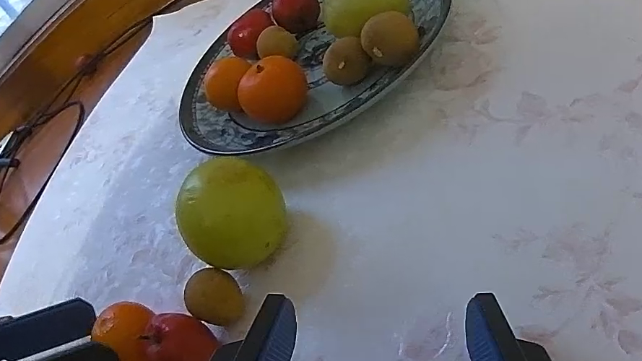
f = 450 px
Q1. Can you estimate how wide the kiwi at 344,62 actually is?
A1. Approx. 22 millimetres.

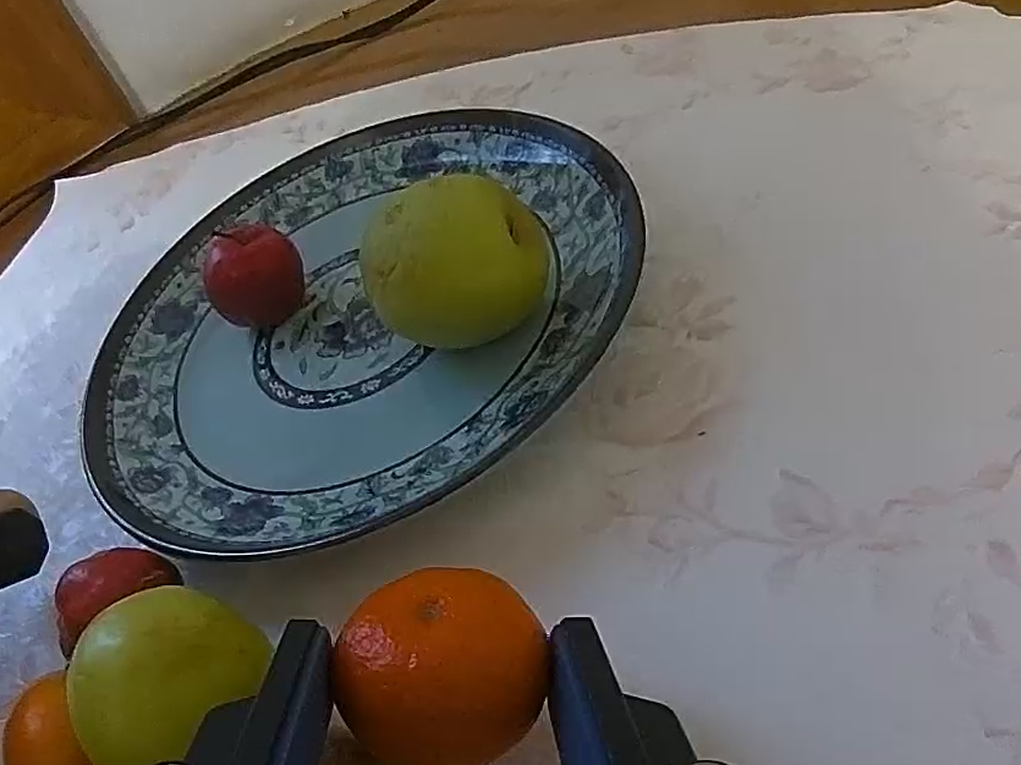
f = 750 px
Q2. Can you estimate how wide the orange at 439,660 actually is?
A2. Approx. 34 millimetres.

